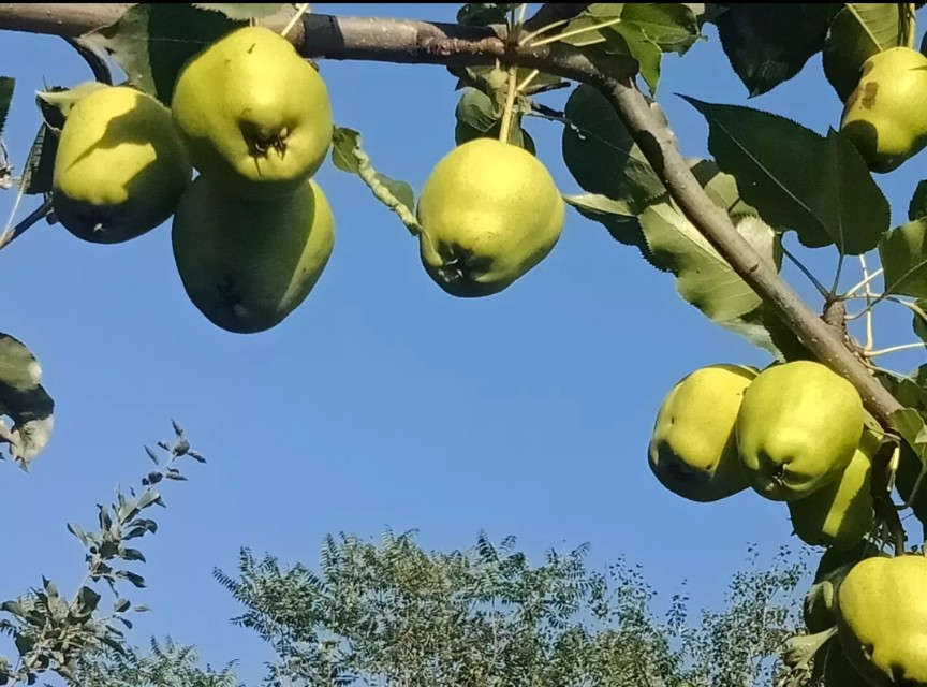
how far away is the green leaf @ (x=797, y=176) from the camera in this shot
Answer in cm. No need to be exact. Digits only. 89
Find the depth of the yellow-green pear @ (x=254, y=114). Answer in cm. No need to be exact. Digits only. 70
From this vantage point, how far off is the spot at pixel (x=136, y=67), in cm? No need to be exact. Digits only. 75
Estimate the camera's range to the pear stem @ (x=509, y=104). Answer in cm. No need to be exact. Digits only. 83
